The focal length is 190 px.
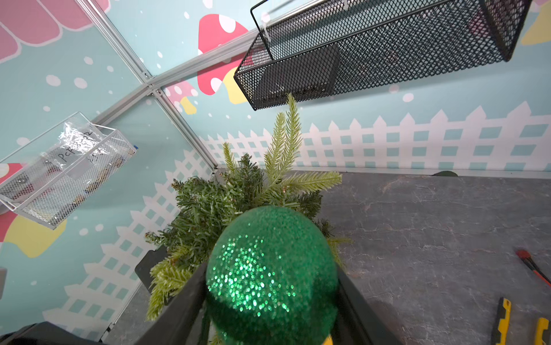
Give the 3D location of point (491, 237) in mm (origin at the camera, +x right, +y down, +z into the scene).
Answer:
(433, 129, 378)

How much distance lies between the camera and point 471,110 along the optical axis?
413 millimetres

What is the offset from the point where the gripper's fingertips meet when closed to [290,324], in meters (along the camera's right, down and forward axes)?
(0.006, 0.002, -0.026)

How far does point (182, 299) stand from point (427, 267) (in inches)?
19.42

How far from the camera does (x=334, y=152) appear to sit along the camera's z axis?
64.2 cm

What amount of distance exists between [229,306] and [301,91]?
0.327 meters

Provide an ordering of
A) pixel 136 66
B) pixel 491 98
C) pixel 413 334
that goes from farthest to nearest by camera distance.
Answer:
1. pixel 136 66
2. pixel 491 98
3. pixel 413 334

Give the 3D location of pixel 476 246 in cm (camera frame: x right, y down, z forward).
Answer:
(40.5, 14.4, 37.9)

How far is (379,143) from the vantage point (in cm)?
55.4

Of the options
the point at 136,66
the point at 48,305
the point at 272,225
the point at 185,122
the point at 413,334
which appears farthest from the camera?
the point at 185,122

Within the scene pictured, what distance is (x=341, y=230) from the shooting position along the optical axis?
0.506 m

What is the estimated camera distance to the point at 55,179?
0.437 m

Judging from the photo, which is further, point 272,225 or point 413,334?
point 413,334

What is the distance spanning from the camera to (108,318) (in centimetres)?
65.1

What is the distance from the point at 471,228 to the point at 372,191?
203 mm

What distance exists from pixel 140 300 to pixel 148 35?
78.9 centimetres

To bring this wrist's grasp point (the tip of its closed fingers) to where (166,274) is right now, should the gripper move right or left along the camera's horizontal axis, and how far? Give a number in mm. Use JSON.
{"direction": "left", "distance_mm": 78}

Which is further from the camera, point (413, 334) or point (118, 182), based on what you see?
point (118, 182)

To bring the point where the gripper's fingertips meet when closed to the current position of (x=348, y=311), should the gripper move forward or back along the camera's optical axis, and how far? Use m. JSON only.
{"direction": "back", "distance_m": 0.029}

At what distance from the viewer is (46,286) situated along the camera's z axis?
53.4 centimetres

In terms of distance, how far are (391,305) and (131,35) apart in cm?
100.6

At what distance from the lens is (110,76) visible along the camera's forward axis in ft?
2.154

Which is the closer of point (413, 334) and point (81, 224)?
point (413, 334)

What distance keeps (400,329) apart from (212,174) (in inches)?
35.09

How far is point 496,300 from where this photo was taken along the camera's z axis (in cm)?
32.5

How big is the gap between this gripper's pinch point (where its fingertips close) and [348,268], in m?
0.421

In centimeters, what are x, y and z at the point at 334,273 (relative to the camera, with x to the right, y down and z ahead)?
(2.6, 4.1, 8.1)
